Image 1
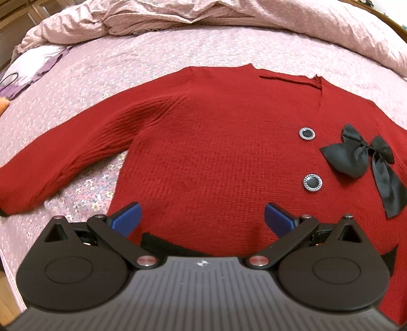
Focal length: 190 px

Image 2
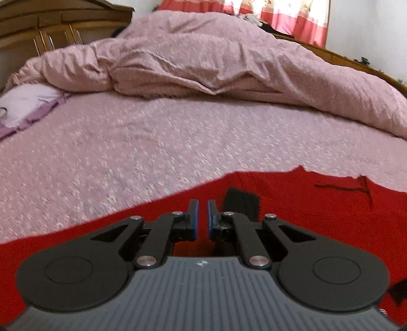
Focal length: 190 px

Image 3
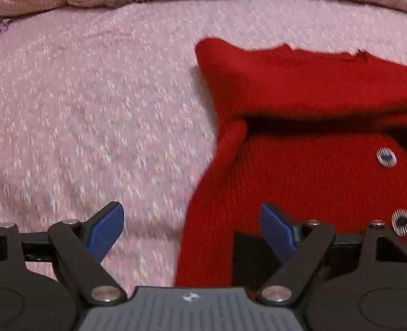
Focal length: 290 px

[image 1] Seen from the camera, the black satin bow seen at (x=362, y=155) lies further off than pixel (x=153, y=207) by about 1.1 inches.
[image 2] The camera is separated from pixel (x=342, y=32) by 65.3 inches.
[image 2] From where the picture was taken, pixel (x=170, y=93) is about 19.4 inches away.
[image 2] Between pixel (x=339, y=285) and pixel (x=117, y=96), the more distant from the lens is pixel (x=117, y=96).
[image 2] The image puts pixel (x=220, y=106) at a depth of 18.5 inches.
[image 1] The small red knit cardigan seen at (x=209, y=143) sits 8.5 inches from the camera.
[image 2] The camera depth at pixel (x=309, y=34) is 70.9 inches.
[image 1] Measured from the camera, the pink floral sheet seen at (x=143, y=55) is 15.6 inches away.
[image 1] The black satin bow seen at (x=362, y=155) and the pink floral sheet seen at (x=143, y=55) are 19.1 inches apart.
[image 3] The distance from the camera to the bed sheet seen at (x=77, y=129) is 12.0 inches.
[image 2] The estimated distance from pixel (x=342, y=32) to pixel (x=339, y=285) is 121.9 inches.
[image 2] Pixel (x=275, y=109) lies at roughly 19.2 inches from the camera.
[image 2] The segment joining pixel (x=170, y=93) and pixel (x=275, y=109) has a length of 11.5 inches.
